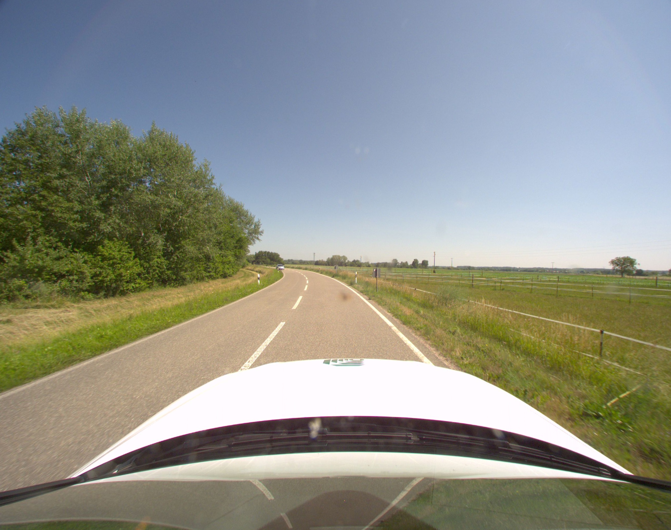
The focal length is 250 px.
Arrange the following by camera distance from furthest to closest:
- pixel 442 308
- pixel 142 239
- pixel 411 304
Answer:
pixel 142 239 > pixel 411 304 > pixel 442 308

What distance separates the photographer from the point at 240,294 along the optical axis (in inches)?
521

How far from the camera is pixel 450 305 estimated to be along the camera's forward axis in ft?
27.2

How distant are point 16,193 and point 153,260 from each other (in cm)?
808

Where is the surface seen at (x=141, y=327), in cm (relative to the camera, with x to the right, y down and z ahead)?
(-491, 157, 621)

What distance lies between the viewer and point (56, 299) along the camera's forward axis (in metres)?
12.9

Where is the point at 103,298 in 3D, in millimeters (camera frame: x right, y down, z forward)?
(-14759, 2181, 15684)

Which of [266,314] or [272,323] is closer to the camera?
[272,323]

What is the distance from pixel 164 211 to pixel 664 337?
32.0 metres

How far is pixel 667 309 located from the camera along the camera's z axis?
1879cm

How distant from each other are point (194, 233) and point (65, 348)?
839 inches

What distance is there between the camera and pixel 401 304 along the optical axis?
30.0 feet

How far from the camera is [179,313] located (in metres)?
8.03

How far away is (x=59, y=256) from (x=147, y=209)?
32.2 ft

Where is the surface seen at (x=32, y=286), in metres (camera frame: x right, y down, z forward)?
(-15.43, 1.15, 12.60)

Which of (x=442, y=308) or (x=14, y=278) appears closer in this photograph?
(x=442, y=308)

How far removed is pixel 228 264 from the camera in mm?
39916

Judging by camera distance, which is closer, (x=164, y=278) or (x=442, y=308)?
(x=442, y=308)

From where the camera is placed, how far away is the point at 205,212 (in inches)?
994

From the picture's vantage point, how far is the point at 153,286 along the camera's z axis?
20910mm

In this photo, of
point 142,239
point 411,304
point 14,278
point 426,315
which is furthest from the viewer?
point 142,239

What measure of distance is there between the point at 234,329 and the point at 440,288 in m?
7.63

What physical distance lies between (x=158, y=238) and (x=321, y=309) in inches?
641
